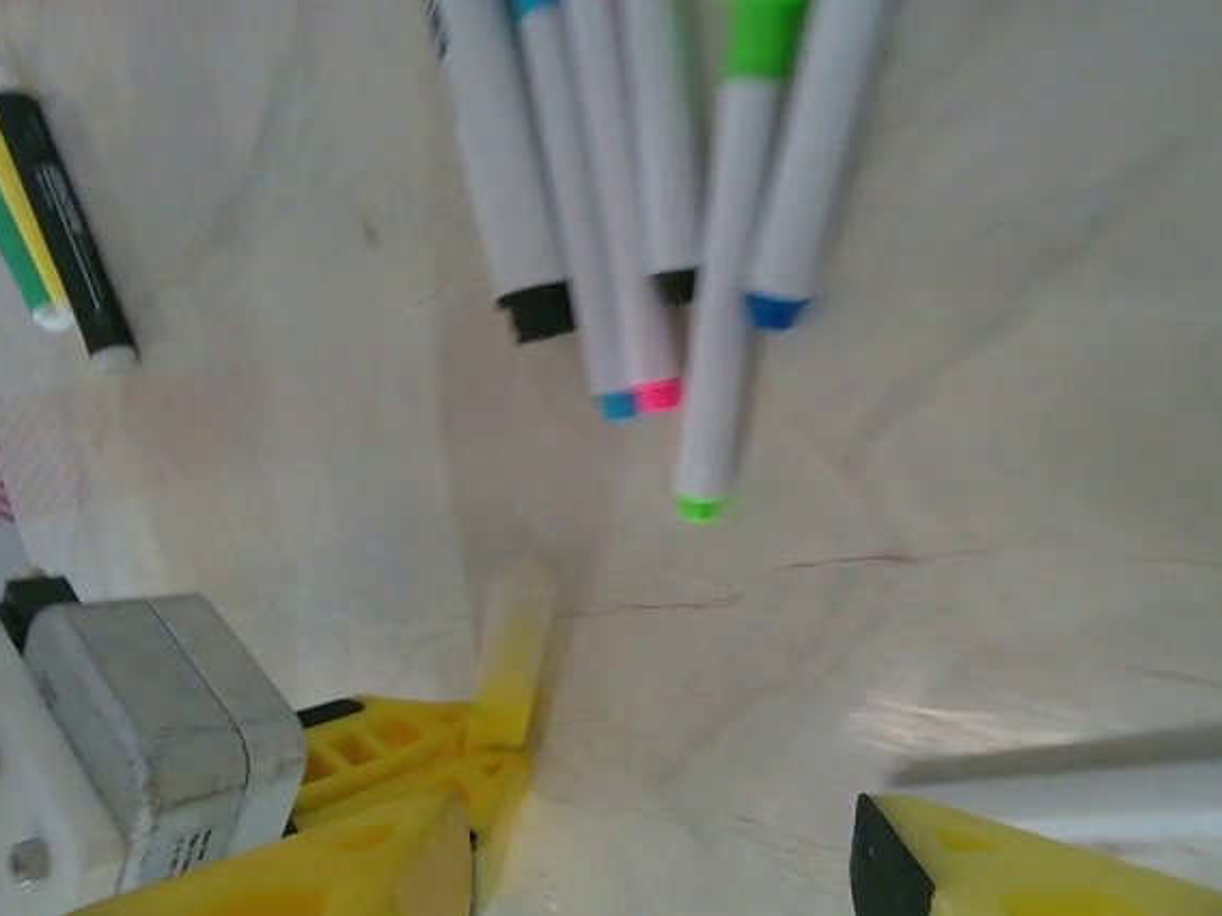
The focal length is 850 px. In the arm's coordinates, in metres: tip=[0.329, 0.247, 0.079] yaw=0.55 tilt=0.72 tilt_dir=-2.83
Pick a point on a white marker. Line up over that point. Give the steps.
White marker: at (843, 46)
Where the gripper would land: (915, 637)
Error right in the picture ≈ -0.013 m
Error up in the picture ≈ 0.088 m
Picture right, in the arm's axes = (cos(yaw), sin(yaw)) = (cos(0.55), sin(0.55)) = (0.853, 0.523)
Picture up, in the arm's axes = (-sin(yaw), cos(yaw)) = (-0.523, 0.853)
Move = error right * picture right + error up * picture up = -0.013 * (0.853, 0.523) + 0.088 * (-0.523, 0.853) = (-0.057, 0.068) m
Target = tip + move = (0.329, 0.247) + (-0.057, 0.068) = (0.272, 0.315) m
Distance to move = sqrt((-0.057)^2 + 0.068^2) = 0.089 m
Lined up before the move (within 0.02 m)? 0.089 >= 0.02, so no
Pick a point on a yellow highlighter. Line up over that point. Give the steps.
Yellow highlighter: at (52, 315)
Where the gripper would land: (915, 637)
Error right in the picture ≈ -0.380 m
Error up in the picture ≈ 0.041 m
Picture right, in the arm's axes = (cos(yaw), sin(yaw)) = (cos(0.55), sin(0.55)) = (0.853, 0.523)
Picture up, in the arm's axes = (-sin(yaw), cos(yaw)) = (-0.523, 0.853)
Move = error right * picture right + error up * picture up = -0.380 * (0.853, 0.523) + 0.041 * (-0.523, 0.853) = (-0.346, -0.164) m
Target = tip + move = (0.329, 0.247) + (-0.346, -0.164) = (-0.017, 0.083) m
Distance to move = sqrt((-0.346)^2 + (-0.164)^2) = 0.383 m
Lined up before the move (within 0.02 m)? 0.383 >= 0.02, so no
